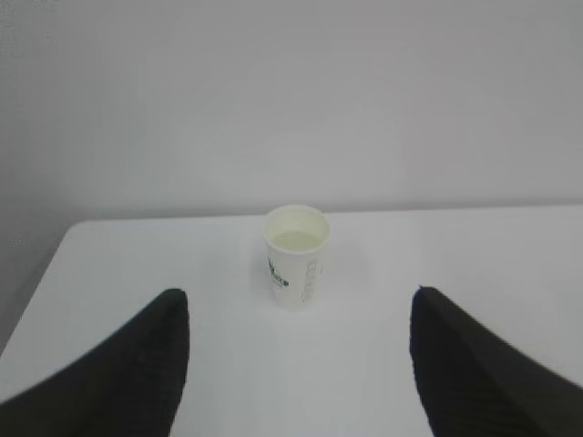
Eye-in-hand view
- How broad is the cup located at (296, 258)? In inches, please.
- Around 2.5 inches
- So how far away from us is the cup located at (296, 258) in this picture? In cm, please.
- Around 50.5 centimeters
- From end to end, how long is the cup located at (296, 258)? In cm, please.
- Around 12.9 centimeters
